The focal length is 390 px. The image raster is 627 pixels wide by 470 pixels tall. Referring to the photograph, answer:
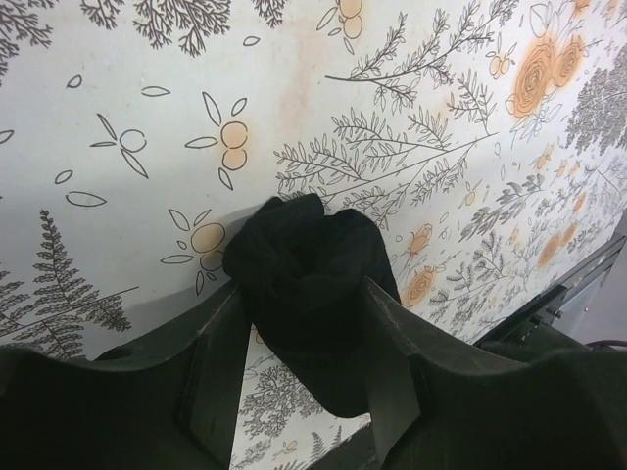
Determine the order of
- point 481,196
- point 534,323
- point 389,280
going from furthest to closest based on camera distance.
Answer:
point 534,323, point 481,196, point 389,280

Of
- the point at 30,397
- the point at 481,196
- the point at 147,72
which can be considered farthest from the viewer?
the point at 481,196

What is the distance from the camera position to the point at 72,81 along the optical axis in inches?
3.66

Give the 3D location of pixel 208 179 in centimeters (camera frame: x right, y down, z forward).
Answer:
(-3.2, -1.9, 12.6)

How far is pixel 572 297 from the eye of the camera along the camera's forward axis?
1.767ft

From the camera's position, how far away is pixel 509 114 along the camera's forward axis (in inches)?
8.84

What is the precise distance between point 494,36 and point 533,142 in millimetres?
103

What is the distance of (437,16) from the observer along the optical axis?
0.515 ft

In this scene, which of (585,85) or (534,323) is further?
(534,323)

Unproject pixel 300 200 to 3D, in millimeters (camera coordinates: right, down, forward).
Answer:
(-2, -15, 149)

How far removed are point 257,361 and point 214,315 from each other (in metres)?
0.088

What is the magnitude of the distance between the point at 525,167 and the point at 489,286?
10.5 cm

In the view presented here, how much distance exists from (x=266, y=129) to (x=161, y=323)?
0.258 ft

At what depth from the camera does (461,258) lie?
266 millimetres

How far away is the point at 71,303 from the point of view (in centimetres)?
11.5

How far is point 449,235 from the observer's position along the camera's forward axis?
24.1 cm

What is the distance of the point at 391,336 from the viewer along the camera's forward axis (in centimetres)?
8.8

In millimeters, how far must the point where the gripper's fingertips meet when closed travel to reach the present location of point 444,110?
112

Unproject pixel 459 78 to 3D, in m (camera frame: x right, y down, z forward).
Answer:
(0.074, -0.077, 0.183)

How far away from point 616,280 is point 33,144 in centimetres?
75.8

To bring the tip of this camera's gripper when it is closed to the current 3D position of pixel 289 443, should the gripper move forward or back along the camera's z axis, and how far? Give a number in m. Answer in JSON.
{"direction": "forward", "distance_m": 0.081}

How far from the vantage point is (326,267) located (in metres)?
0.134

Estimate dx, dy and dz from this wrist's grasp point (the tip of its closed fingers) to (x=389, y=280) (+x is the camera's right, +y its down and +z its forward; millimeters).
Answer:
(36, -1, 8)

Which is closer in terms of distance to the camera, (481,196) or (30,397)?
(30,397)

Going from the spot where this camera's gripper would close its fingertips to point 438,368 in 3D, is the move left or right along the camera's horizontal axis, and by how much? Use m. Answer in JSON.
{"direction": "right", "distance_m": 0.022}

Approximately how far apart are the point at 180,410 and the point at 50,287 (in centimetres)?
6.7

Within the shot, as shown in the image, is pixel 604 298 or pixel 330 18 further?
pixel 604 298
